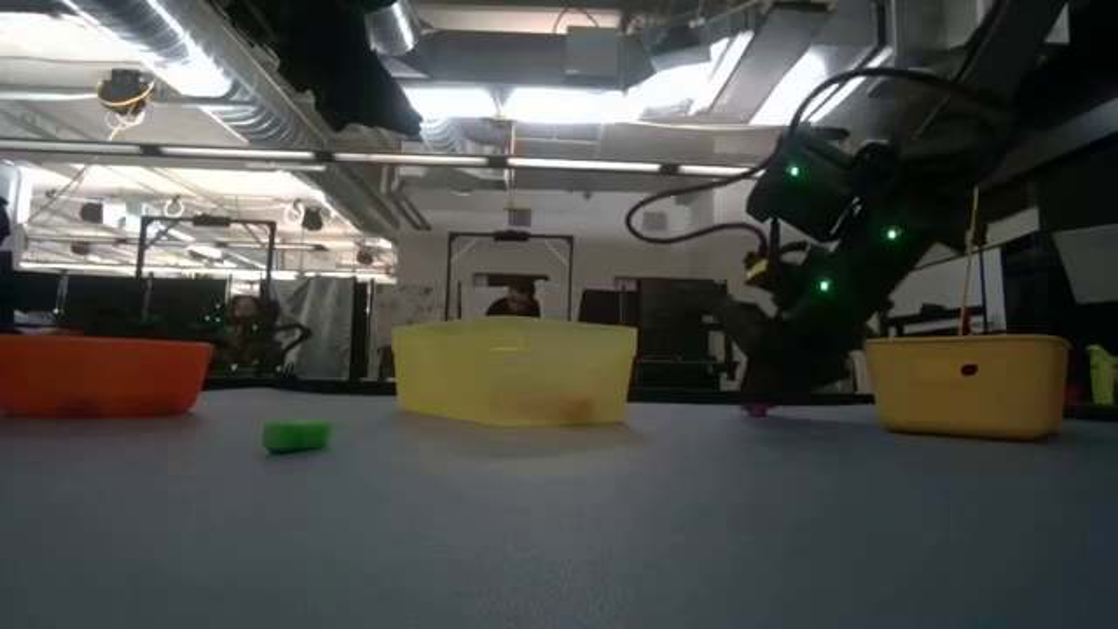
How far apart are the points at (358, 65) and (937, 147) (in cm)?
39.8
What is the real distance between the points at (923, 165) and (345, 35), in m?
0.404
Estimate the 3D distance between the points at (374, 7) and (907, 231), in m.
0.433
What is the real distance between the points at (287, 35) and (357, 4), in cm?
4.9
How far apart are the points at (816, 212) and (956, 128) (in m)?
0.103
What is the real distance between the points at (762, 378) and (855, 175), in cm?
17.6
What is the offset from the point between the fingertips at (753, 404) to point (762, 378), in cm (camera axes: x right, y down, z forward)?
-0.7, -2.9, -4.2
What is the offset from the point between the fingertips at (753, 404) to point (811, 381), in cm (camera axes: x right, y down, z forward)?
4.2, -2.4, -2.7
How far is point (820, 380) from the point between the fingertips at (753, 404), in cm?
6.3
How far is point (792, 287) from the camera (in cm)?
47.1
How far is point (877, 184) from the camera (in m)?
0.436
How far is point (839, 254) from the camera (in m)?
0.437
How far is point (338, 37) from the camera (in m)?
0.370
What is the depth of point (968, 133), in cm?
38.8
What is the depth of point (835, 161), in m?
0.443
